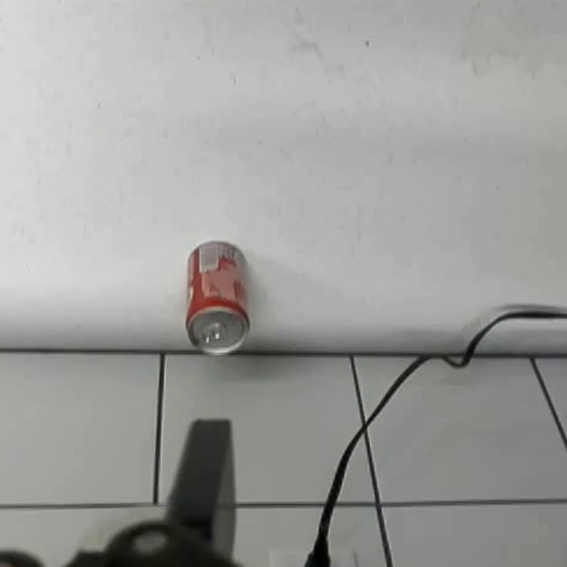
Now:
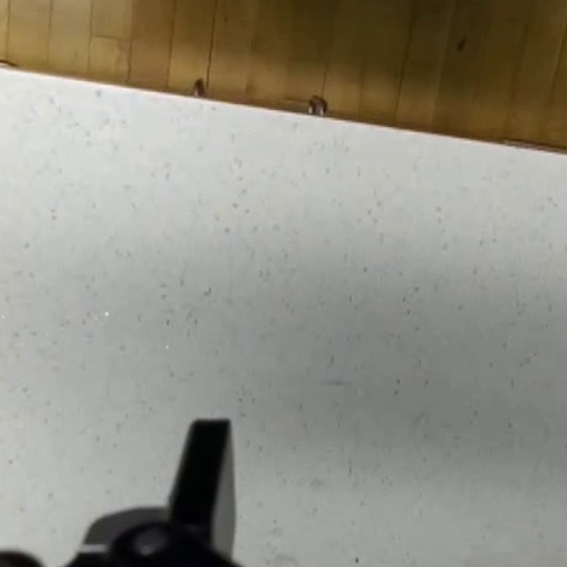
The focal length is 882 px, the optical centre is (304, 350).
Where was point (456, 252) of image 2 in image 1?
out of view
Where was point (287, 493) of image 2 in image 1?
out of view
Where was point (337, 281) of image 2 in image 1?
out of view
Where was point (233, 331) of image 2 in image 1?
out of view
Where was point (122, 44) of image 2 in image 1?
out of view
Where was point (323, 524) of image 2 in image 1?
[338, 11]
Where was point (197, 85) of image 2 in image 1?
out of view
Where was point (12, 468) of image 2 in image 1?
out of view
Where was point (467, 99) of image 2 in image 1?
out of view
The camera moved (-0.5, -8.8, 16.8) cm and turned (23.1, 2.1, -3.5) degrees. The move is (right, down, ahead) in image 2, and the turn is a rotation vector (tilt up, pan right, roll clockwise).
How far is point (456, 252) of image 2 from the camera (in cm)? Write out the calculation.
Match in image 1: out of view, so can't triangulate
Depth by eye ≈ 54.2 cm
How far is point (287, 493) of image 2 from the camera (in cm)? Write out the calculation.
Match in image 1: out of view, so can't triangulate
Depth by eye ≈ 58.4 cm
